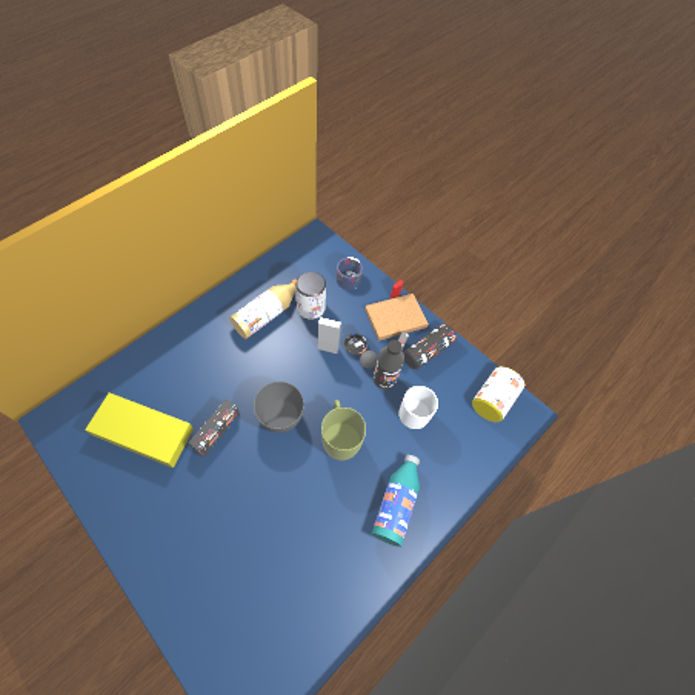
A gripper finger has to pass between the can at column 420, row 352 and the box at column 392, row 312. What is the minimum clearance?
25 mm

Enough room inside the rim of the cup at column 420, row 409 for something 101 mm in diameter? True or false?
false

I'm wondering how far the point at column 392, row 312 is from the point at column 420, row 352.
146 mm

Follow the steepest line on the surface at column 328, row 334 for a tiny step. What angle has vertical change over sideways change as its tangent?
89°

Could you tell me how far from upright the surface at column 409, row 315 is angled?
90°

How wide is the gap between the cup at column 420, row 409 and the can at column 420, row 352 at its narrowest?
70 mm

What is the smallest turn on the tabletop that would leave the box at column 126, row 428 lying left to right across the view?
19°

